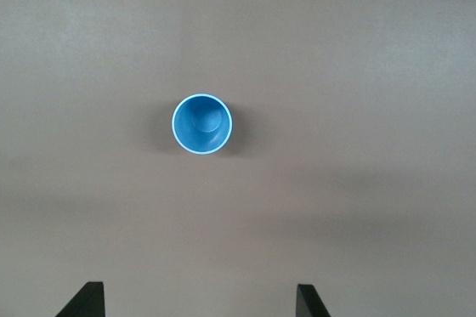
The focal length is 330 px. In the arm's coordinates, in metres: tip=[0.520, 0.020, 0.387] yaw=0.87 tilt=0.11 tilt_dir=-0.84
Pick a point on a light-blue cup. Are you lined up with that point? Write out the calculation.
Light-blue cup: pixel (202, 119)
Where the gripper would land: (219, 154)
Offset right in the picture ≈ -0.026 m
Offset up in the picture ≈ 0.058 m
Picture right, in the arm's axes = (cos(yaw), sin(yaw)) = (cos(0.87), sin(0.87)) = (0.645, 0.764)
Picture up, in the arm's axes = (-sin(yaw), cos(yaw)) = (-0.764, 0.645)
Move = offset right * picture right + offset up * picture up = -0.026 * (0.645, 0.764) + 0.058 * (-0.764, 0.645) = (-0.061, 0.018) m
New position = tip + move = (0.520, 0.020) + (-0.061, 0.018) = (0.459, 0.038) m
Distance to move = sqrt((-0.061)^2 + 0.018^2) = 0.064 m
Lined up (within 0.02 m)? 0.064 >= 0.02, so no
